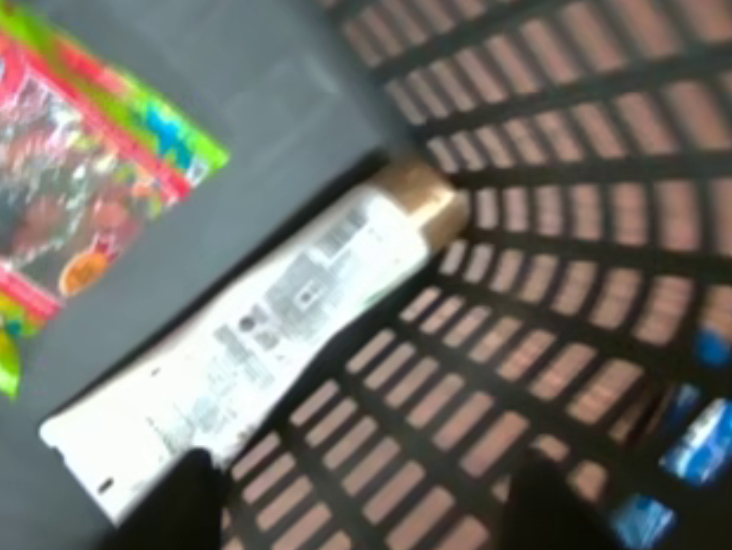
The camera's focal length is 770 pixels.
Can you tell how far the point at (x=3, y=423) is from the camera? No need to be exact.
about 35 centimeters

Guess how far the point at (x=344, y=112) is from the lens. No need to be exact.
about 38 centimeters

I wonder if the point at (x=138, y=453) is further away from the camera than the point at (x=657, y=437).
yes

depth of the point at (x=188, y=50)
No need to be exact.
about 35 centimeters

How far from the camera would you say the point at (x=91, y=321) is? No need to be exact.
about 35 centimeters

